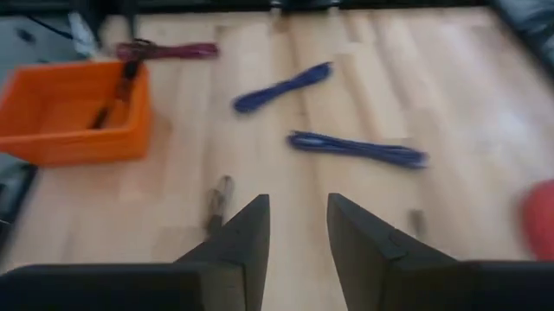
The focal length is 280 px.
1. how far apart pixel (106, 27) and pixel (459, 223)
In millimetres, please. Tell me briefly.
618mm or so.
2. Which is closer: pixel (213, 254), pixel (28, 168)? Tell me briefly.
Pixel (213, 254), by the look of it.
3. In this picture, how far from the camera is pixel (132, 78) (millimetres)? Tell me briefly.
About 330mm from the camera.
